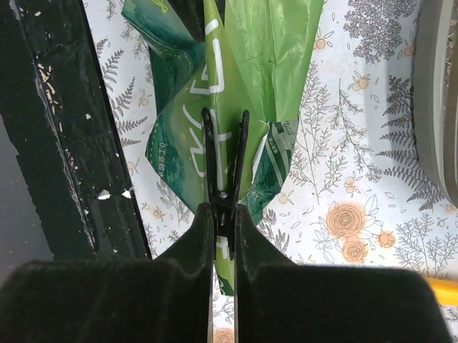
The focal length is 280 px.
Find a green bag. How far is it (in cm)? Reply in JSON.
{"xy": [250, 63], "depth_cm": 16.2}
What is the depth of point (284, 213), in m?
0.326
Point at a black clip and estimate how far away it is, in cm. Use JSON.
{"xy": [223, 201], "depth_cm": 13.6}
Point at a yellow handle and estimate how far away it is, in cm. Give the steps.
Position in the image: (446, 289)
Endpoints: (441, 280), (441, 304)
Size in pixels = 304 - 280 = 24 px
Real size ≈ 2.6 cm
Distance = focal length · real size / size in pixels = 280 · 2.6 / 24 = 30.3 cm
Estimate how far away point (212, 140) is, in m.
0.134
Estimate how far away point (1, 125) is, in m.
0.314
